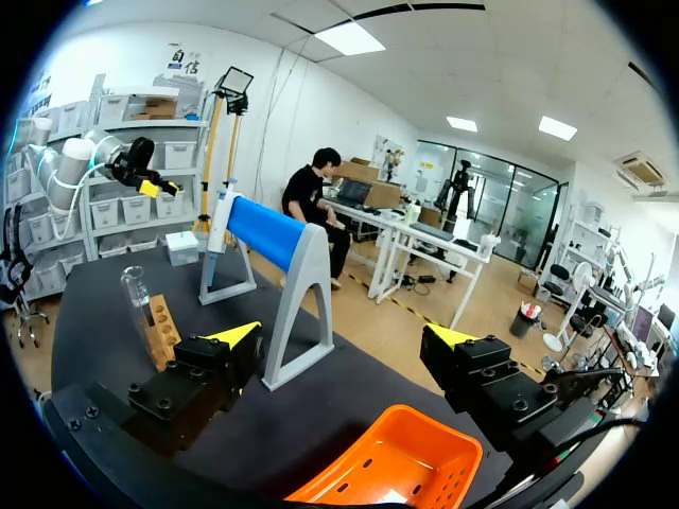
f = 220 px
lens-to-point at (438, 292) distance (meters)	2.39
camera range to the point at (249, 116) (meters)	2.10
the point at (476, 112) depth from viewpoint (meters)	2.83
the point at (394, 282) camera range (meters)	2.40
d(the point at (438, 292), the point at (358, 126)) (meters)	3.03
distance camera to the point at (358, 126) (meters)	3.56
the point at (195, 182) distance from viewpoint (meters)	1.86
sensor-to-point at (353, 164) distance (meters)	3.35
